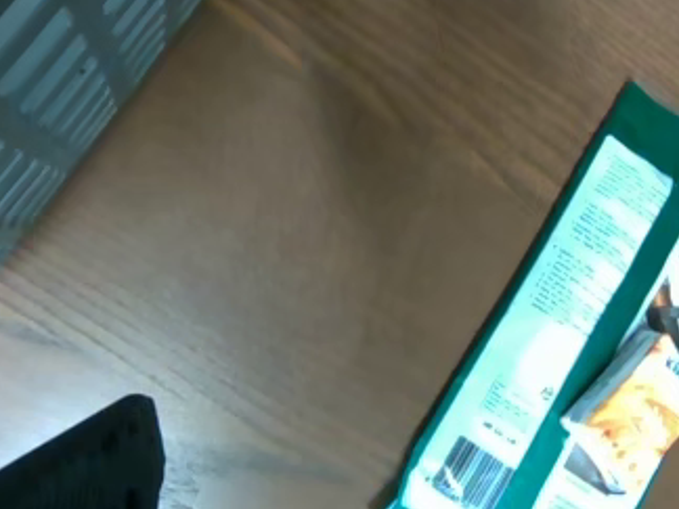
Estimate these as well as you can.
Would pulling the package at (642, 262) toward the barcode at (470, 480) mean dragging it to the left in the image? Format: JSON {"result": "yes"}
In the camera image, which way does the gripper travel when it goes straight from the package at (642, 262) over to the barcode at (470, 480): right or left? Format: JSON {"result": "left"}
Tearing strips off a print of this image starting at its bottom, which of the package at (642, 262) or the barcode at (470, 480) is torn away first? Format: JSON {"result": "the barcode"}
